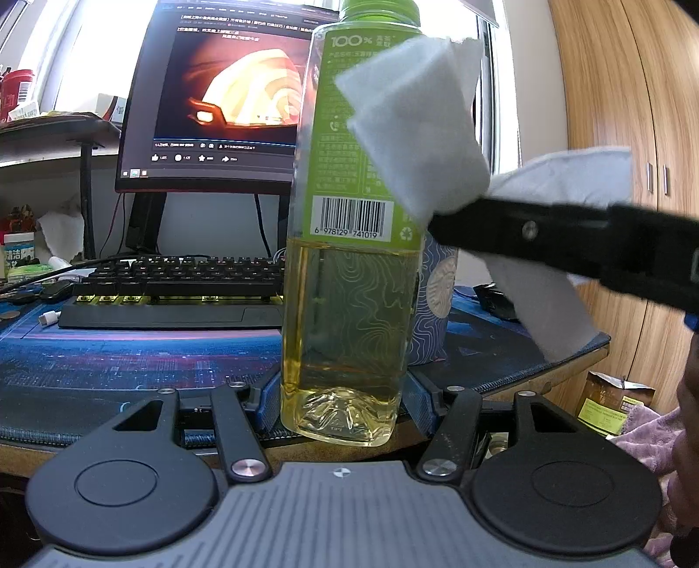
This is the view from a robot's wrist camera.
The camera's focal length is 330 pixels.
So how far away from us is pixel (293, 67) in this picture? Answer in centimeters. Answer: Roughly 41.2 cm
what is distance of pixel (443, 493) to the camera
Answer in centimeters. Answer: Roughly 5.3 cm
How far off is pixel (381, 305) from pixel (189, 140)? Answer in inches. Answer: Roughly 16.8 in
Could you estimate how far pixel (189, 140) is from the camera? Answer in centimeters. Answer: Roughly 38.8 cm
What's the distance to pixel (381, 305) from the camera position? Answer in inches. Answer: Roughly 4.1 in
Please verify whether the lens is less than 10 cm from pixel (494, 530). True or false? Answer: True
